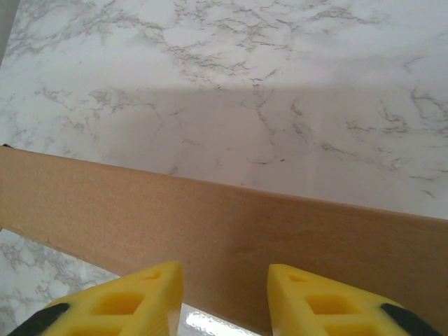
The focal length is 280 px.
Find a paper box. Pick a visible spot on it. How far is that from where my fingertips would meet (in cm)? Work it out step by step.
Where the fingertips would meet: at (225, 276), depth: about 9.3 cm
Paper box: at (210, 224), depth: about 11.8 cm
Forward = object depth - fingertip depth = 11.8 - 9.3 = 2.5 cm
Right of the fingertips: about -0.6 cm
Down from the fingertips: about -1.3 cm
Total distance = sqrt(forward^2 + right^2 + down^2) = sqrt(2.5^2 + (-0.6)^2 + (-1.3)^2) = 2.9 cm
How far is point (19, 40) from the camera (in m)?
0.528
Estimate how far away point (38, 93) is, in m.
0.469
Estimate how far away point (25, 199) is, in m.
0.172
